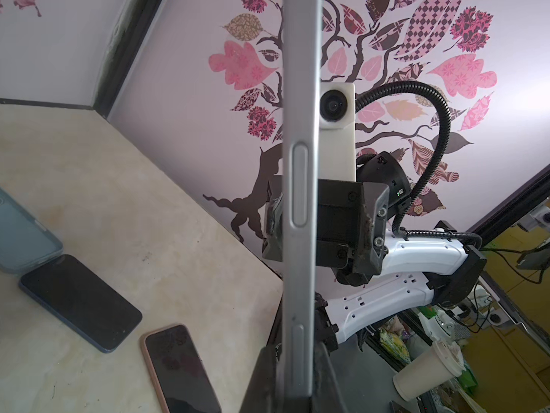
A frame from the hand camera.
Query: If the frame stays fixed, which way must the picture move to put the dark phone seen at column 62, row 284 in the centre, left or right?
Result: Right.
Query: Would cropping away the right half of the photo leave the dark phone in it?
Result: Yes.
